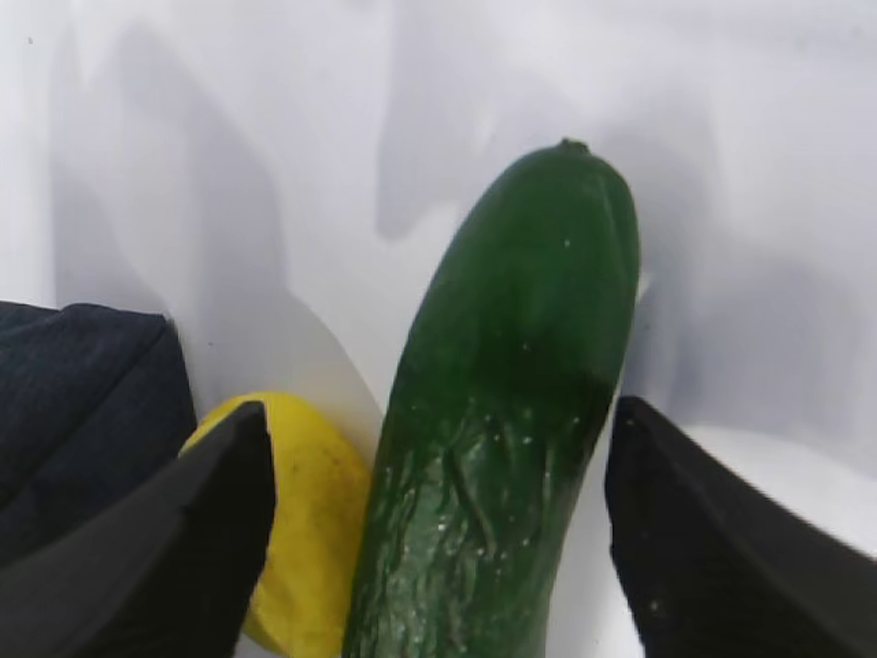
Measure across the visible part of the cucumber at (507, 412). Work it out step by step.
Real span ≈ 3.7 cm
Edge pixels: (394, 381), (598, 437)
Span in pixels = √((598 - 394)² + (437 - 381)²) = 212 px
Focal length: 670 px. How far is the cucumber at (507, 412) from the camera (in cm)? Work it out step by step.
Distance = focal length · real span / span in pixels = 670 · 3.7 / 212 = 11.7 cm
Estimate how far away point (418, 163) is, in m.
0.154
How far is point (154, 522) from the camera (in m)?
0.081
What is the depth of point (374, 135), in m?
0.161
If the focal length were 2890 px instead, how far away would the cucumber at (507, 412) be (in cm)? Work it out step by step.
Distance = focal length · real span / span in pixels = 2890 · 3.7 / 212 = 50.4 cm
